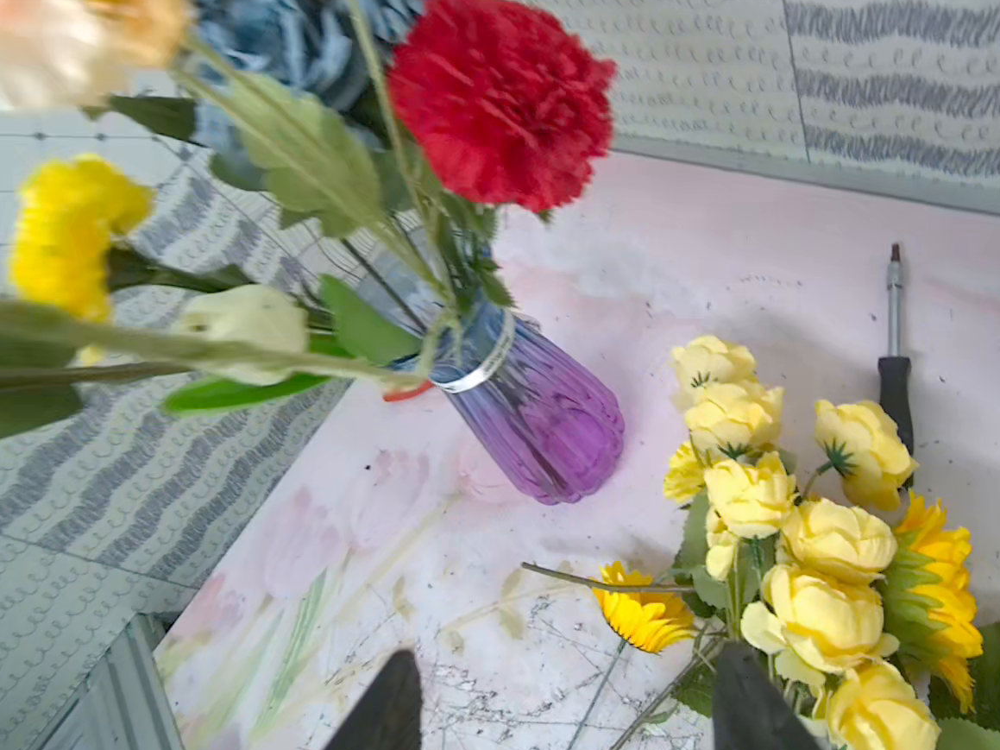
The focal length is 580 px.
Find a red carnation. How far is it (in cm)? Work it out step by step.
Position in the image: (500, 85)
Opposite edges: (392, 69), (611, 137)
Apparent span = √((611 - 392)² + (137 - 69)²) = 229 px
Real span ≈ 7.2 cm
Distance = focal length × real span / apparent span = 580 × 7.2 / 229 = 18.2 cm
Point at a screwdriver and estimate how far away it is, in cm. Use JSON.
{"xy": [890, 366], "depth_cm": 39.1}
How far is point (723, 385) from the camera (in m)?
0.35
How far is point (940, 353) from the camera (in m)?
0.40
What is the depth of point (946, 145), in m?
0.45
